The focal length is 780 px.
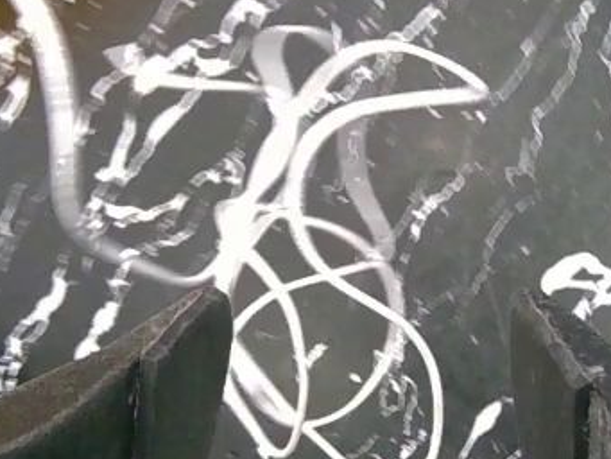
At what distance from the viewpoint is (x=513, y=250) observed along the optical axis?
9.88 inches

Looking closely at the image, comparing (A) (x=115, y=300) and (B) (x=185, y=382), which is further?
(A) (x=115, y=300)

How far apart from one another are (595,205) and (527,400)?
0.14 metres

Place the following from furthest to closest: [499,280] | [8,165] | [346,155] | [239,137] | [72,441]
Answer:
1. [8,165]
2. [239,137]
3. [346,155]
4. [499,280]
5. [72,441]

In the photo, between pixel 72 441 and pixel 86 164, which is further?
pixel 86 164

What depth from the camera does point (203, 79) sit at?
346 millimetres

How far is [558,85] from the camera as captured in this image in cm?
25.9

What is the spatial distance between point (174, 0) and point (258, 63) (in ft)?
0.22

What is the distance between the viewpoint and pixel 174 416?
0.12 m

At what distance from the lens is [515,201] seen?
0.837 feet

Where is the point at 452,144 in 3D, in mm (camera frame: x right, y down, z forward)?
(53, -30, 274)

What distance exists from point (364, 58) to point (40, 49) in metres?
0.19

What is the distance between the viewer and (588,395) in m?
0.09

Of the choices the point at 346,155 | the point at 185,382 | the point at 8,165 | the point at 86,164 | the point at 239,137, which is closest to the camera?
the point at 185,382

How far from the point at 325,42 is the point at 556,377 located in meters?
0.24

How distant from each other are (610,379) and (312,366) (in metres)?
0.19

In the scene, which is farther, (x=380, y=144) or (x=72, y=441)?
(x=380, y=144)

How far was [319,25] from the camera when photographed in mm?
321

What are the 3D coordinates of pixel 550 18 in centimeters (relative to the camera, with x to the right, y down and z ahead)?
(8.8, -7.5, 26.7)

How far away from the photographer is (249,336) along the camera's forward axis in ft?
0.97

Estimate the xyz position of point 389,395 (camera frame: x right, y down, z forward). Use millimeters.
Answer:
(29, 55, 260)

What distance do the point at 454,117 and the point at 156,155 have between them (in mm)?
137

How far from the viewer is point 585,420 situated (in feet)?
0.28
